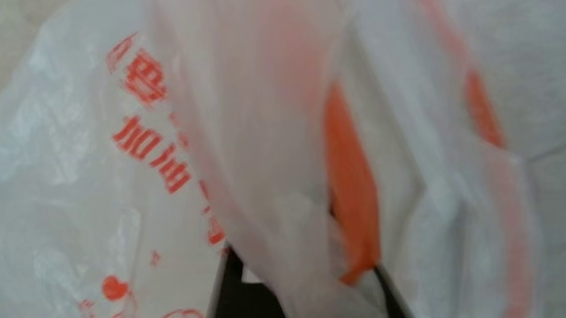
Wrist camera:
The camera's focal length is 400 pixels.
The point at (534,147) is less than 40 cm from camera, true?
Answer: Yes
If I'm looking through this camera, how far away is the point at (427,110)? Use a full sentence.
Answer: From the lens, the point at (427,110) is about 19.9 cm away.
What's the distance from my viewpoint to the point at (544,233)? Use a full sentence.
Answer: The point at (544,233) lies at roughly 23.1 cm from the camera.
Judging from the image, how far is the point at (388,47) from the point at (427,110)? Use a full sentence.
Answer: The straight-line distance between the point at (388,47) and the point at (427,110) is 3.5 cm.
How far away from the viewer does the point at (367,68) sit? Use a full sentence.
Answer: The point at (367,68) sits 19.4 cm from the camera.
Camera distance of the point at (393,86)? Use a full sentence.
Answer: The point at (393,86) appears at a camera distance of 19.6 cm.
